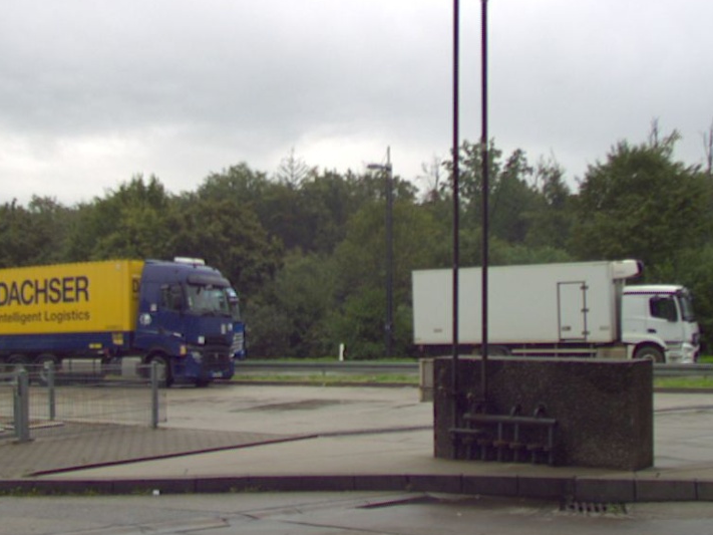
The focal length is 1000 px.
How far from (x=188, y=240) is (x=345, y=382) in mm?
22784

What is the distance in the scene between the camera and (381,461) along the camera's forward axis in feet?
35.4

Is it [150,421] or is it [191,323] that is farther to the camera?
[191,323]

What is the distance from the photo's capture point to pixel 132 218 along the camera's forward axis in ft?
174

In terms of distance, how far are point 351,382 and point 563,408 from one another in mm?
21229

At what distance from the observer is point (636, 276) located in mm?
36533

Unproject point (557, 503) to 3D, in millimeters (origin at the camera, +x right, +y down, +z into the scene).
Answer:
(1815, 2094, 9316)

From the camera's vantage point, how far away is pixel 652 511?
880cm

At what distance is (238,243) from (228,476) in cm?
4582

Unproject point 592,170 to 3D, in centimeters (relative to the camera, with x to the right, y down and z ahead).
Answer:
(1053, -426, 4743)

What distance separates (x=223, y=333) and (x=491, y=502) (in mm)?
22597

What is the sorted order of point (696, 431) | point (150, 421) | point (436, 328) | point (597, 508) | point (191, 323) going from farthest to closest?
point (436, 328) > point (191, 323) > point (696, 431) > point (150, 421) > point (597, 508)

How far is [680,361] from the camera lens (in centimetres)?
3586

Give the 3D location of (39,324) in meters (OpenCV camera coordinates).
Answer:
(-10.69, 1.86, 32.74)

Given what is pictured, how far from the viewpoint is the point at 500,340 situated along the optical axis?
38.3 metres

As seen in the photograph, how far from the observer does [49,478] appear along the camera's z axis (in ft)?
30.8

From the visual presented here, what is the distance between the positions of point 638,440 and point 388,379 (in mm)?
21487

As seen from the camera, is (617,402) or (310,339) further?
(310,339)

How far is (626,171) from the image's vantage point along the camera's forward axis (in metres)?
46.1

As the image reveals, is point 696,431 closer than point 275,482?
No

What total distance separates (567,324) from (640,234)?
9.00 metres

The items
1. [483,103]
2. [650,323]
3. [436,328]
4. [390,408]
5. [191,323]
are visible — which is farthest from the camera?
[436,328]

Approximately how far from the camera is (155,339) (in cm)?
3045
